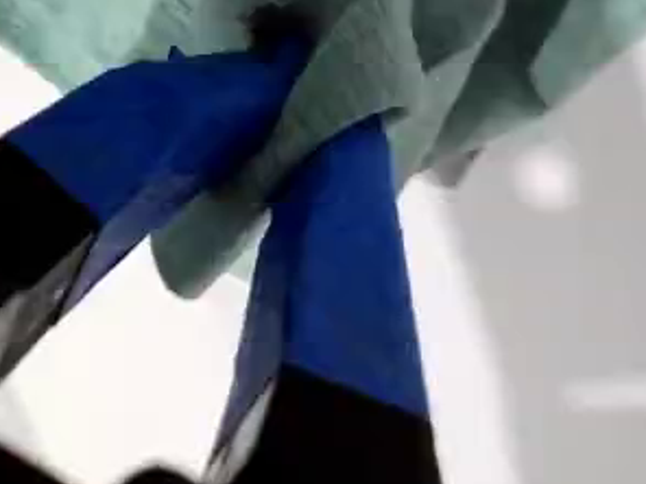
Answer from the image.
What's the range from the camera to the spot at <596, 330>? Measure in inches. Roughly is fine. 10 in
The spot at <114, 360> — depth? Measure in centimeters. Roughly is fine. 31 cm
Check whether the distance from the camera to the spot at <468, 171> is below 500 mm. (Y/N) Y
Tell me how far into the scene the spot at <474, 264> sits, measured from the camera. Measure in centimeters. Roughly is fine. 25 cm
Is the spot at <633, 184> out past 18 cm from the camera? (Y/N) Y
